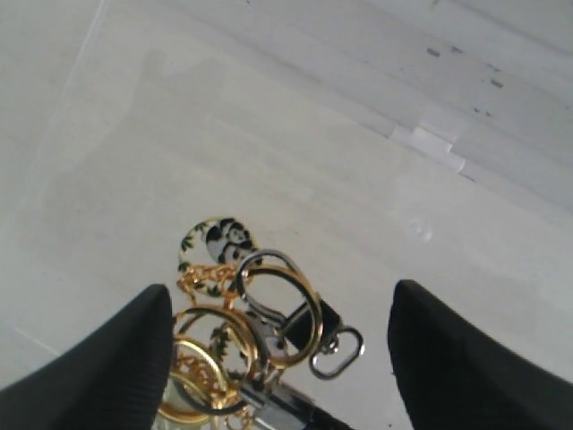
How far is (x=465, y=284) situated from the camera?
0.209m

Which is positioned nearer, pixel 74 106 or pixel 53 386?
pixel 53 386

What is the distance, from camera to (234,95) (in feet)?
0.726

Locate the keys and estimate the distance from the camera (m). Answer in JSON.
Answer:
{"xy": [243, 300], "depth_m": 0.128}

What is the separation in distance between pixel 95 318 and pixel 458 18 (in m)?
0.234

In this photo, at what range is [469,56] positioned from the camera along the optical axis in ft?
0.668

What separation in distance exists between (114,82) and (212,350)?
6.21 inches

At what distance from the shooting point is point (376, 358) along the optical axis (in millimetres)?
216

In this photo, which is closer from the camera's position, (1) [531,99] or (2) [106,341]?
(2) [106,341]

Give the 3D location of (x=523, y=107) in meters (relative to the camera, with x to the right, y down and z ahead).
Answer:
(0.107, -0.040, 0.201)

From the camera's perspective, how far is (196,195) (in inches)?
8.90

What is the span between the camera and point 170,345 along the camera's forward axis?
0.103m

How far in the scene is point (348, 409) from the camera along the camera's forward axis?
0.219 m

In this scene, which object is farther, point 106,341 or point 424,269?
point 424,269

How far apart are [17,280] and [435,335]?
23.3 centimetres

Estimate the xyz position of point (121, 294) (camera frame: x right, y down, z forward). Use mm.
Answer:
(-86, 51, 234)

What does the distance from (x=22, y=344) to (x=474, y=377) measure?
9.73 inches

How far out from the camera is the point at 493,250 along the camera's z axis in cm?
20.7
